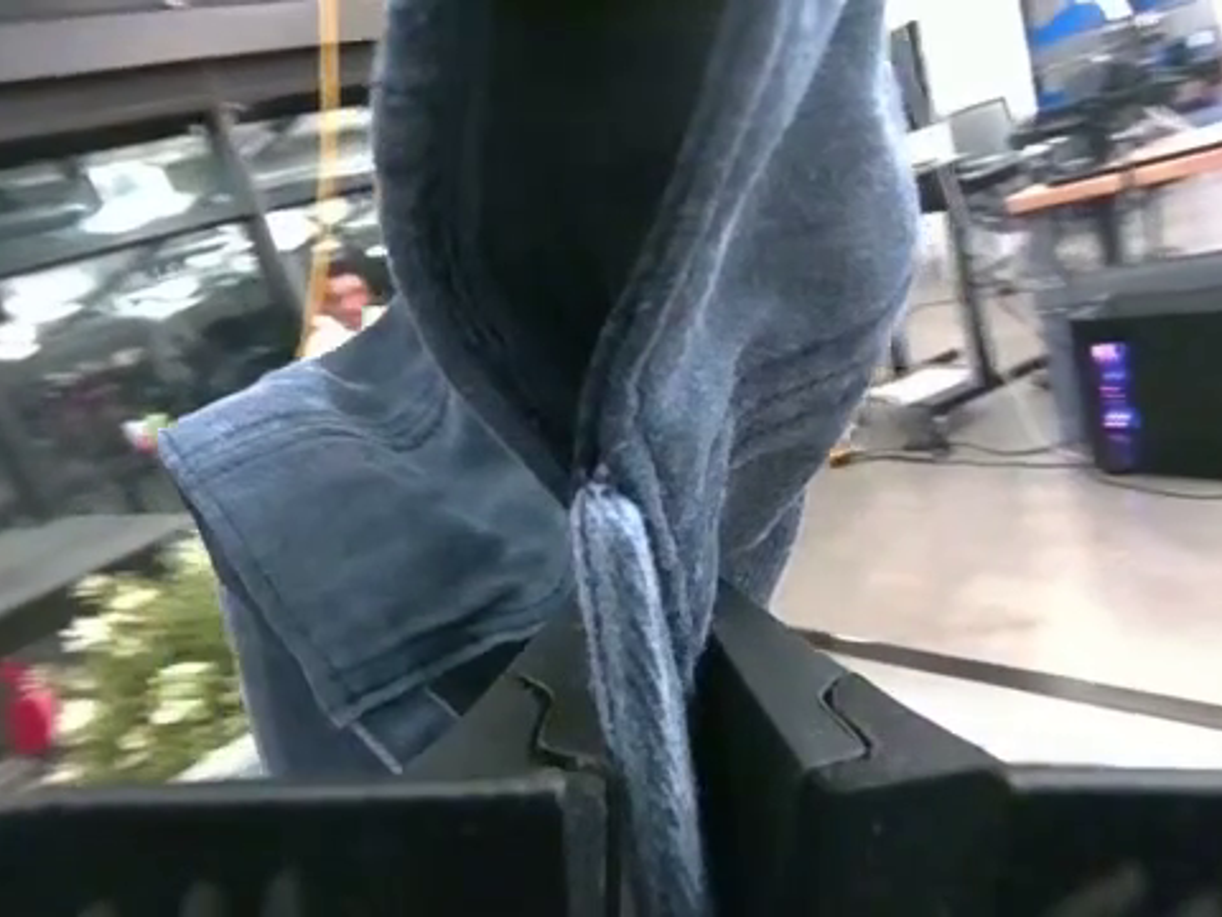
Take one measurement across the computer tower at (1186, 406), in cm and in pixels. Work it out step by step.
Real size ≈ 50.5 cm
Edge pixels: (1183, 293), (1189, 474)
Size in pixels = √((1189 - 1183)² + (474 - 293)²) = 181 px
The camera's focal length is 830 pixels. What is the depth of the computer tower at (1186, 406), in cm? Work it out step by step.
Distance from the camera = focal length × real size / size in pixels = 830 × 50.5 / 181 = 231.6 cm
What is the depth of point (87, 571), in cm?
94.1
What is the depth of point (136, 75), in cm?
330.3
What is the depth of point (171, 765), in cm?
40.8
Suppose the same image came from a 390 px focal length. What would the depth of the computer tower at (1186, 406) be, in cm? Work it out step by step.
Distance from the camera = focal length × real size / size in pixels = 390 × 50.5 / 181 = 108.8 cm
